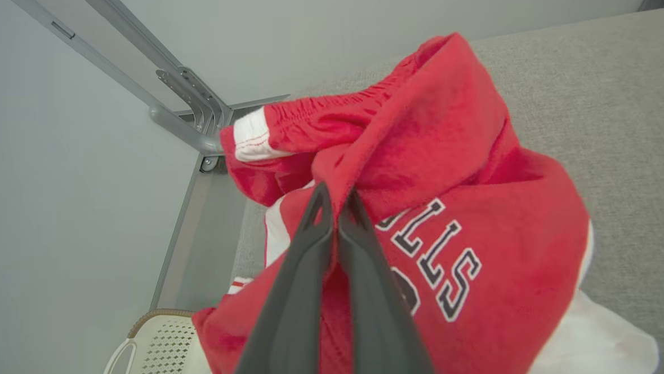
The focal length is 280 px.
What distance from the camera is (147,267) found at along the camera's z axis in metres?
0.52

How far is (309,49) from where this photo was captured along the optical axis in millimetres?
507

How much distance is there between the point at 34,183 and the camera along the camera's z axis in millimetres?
354

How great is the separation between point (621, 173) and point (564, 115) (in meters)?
0.05

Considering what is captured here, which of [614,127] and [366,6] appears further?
[366,6]

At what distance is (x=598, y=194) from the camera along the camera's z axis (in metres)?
0.16

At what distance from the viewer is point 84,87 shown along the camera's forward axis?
418 mm

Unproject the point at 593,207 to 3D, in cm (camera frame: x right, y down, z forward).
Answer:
(15.0, 1.2, 15.4)

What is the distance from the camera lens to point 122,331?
1.508 ft

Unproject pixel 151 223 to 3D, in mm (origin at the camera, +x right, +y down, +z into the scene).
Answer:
(-353, 71, 527)

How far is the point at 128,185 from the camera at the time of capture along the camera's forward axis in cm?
48.6

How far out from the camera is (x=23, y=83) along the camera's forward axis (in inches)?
13.46

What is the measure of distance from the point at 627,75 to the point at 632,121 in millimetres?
37

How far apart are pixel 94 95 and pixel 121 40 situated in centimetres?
12.1

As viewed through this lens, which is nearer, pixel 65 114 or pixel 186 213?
pixel 65 114

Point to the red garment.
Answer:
(473, 149)

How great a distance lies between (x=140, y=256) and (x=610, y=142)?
646 mm

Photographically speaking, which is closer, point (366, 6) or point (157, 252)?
point (366, 6)
